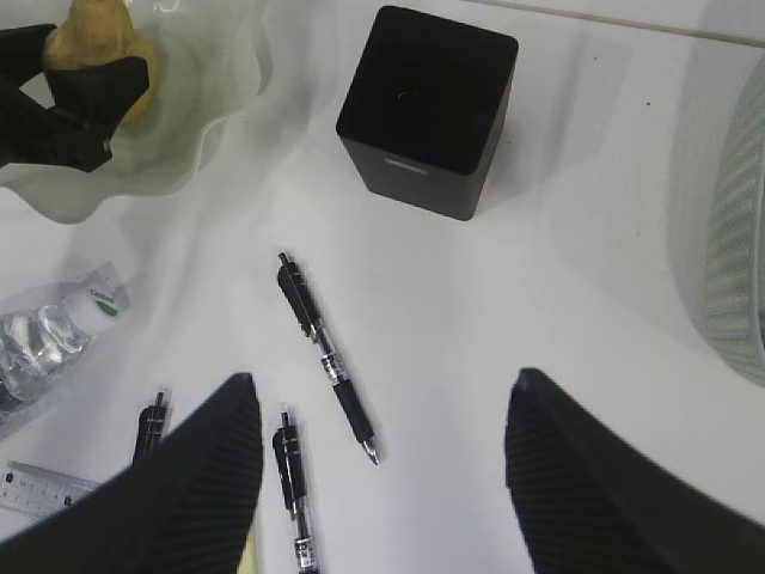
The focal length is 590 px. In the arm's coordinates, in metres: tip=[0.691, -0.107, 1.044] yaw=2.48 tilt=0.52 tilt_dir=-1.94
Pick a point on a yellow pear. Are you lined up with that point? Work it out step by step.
Yellow pear: pixel (97, 36)
Going straight down, the gripper lands at: (439, 330)
Error right in the picture ≈ -0.191 m
Error up in the picture ≈ 0.174 m
Picture right, in the arm's axes = (cos(yaw), sin(yaw)) = (cos(2.48), sin(2.48)) = (-0.789, 0.614)
Picture up, in the arm's axes = (-sin(yaw), cos(yaw)) = (-0.614, -0.789)
Move = error right · picture right + error up · picture up = -0.191 · (-0.789, 0.614) + 0.174 · (-0.614, -0.789) = (0.044, -0.255) m
Goal = tip + move = (0.691, -0.107) + (0.044, -0.255) = (0.735, -0.362) m
Length of the move = √(0.044² + (-0.255)²) = 0.259 m
Lined up (within 0.02 m)? 0.259 ≥ 0.02, so no
